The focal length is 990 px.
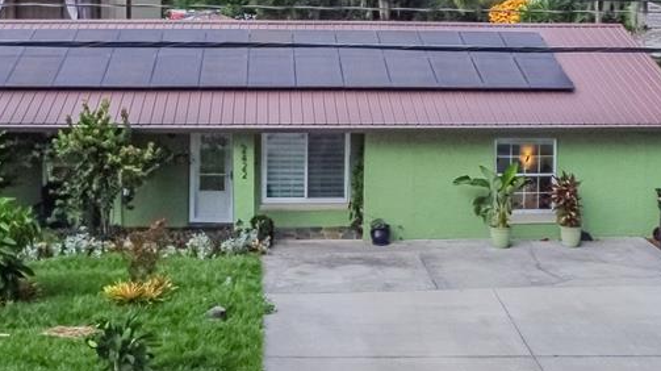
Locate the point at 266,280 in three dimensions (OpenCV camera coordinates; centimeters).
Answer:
(-88, 129, 1349)

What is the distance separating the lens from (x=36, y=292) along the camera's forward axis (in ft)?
39.4

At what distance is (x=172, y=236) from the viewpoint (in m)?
15.8

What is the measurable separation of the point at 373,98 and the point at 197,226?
368cm

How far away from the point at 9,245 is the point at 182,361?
2.88 m

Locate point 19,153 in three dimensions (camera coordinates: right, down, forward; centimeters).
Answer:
(-516, -52, 1592)

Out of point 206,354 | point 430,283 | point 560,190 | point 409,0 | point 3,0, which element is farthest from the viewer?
point 409,0

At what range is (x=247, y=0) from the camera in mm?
50935

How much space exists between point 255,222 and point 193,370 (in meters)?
6.35

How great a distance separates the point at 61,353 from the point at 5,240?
2013 millimetres

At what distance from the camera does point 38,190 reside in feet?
53.6

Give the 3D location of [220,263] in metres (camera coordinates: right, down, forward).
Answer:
(-1.59, 1.13, 14.19)

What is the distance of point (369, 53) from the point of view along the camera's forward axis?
18528 mm

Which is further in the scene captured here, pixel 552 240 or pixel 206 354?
pixel 552 240

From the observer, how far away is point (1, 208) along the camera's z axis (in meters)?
11.5

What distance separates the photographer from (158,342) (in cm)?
991

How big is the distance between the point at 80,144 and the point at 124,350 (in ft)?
22.0

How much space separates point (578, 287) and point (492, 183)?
123 inches

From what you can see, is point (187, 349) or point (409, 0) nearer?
point (187, 349)

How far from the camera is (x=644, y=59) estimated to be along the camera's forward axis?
18.8 meters

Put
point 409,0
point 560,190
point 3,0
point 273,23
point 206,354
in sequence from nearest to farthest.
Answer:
point 206,354, point 560,190, point 273,23, point 3,0, point 409,0

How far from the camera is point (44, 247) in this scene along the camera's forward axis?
14708 mm

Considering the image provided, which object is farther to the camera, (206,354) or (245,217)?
(245,217)
